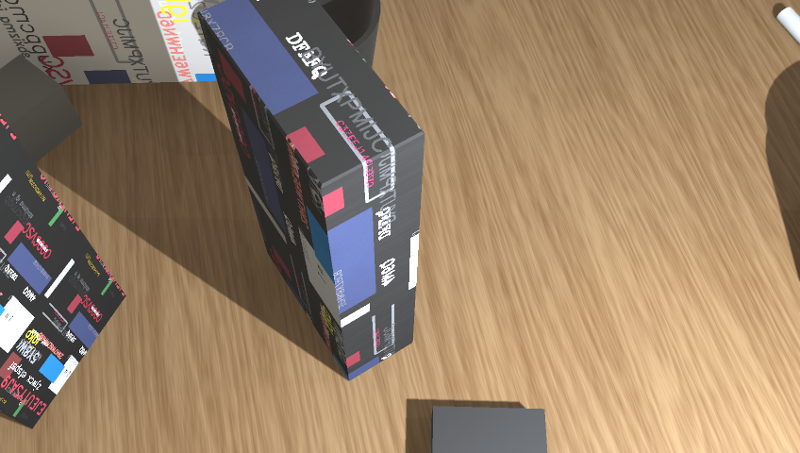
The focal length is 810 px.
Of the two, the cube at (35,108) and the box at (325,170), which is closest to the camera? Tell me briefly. The closer one is the box.
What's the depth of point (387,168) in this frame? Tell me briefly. It's roughly 26.0 cm from the lens.
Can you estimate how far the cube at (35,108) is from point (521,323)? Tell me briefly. approx 28.8 cm
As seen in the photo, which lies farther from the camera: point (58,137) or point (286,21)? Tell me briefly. Point (58,137) lies farther out.
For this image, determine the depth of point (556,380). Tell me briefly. 40.6 cm, roughly.
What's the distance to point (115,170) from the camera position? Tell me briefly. 46.6 cm, roughly.
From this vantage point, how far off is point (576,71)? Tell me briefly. Maybe 50.4 cm.
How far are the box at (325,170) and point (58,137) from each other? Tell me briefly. About 28.5 cm, straight-line.
